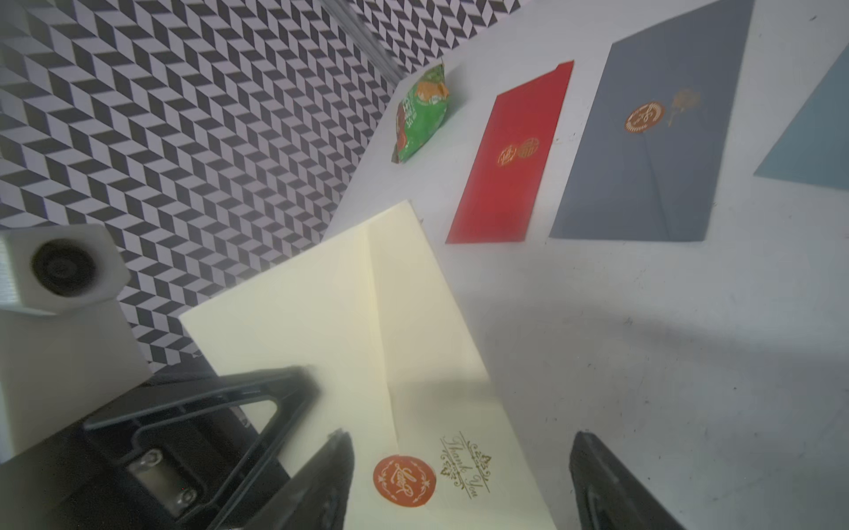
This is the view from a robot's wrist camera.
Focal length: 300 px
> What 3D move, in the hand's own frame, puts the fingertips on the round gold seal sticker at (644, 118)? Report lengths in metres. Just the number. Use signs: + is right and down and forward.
(0.165, -0.088, 0.216)
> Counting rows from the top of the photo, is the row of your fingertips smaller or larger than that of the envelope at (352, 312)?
larger
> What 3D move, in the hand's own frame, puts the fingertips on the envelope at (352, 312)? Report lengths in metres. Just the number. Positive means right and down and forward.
(-0.037, -0.023, 0.036)
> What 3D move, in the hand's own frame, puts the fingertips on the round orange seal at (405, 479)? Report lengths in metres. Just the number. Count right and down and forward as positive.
(-0.018, 0.043, 0.015)
